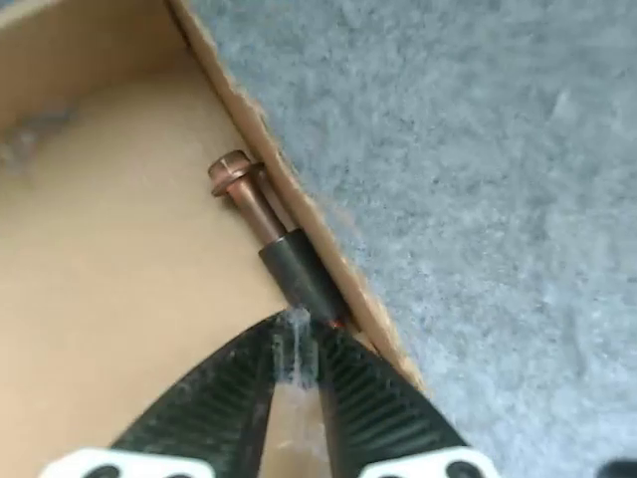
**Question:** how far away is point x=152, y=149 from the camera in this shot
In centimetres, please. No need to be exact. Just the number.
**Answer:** 17

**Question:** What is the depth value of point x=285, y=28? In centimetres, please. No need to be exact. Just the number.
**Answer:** 16

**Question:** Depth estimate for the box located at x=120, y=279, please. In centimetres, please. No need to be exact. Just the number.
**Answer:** 17

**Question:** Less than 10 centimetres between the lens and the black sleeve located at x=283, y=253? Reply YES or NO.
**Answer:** NO

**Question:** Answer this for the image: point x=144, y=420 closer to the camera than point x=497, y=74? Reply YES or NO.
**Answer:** YES

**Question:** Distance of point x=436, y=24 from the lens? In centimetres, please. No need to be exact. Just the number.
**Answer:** 16

